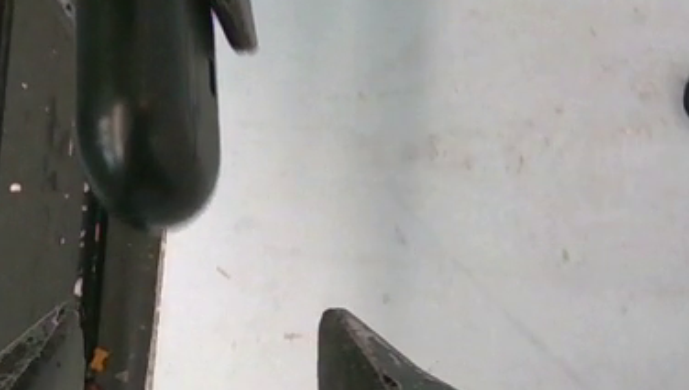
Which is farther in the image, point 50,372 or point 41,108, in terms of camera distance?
point 41,108

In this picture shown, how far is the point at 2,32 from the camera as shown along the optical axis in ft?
1.050

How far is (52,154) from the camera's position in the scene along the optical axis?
1.050ft

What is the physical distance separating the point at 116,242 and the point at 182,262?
0.100ft

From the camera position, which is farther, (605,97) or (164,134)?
(605,97)

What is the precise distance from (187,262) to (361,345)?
0.716 feet

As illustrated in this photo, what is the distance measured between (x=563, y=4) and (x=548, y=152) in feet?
0.205

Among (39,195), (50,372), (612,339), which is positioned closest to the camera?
(50,372)

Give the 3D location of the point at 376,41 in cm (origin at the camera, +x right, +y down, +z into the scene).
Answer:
(1.2, -6.4, 34.3)

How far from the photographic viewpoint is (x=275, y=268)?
332mm

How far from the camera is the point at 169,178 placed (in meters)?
0.148

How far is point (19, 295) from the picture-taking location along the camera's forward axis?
31.4 centimetres

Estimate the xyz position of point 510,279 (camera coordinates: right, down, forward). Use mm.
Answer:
(67, 36, 345)

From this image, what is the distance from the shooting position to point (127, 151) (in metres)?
0.145

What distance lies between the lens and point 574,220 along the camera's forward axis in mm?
350

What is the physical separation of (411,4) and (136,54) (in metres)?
0.213

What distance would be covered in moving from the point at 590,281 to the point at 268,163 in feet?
0.468

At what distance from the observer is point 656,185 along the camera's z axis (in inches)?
13.97

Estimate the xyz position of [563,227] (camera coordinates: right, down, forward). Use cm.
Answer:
(8.8, 1.4, 34.9)

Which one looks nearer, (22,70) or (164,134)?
(164,134)

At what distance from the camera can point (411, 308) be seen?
33.9 cm

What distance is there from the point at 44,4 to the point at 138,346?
0.152 meters

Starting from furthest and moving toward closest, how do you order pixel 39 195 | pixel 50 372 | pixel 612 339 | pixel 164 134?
1. pixel 612 339
2. pixel 39 195
3. pixel 164 134
4. pixel 50 372
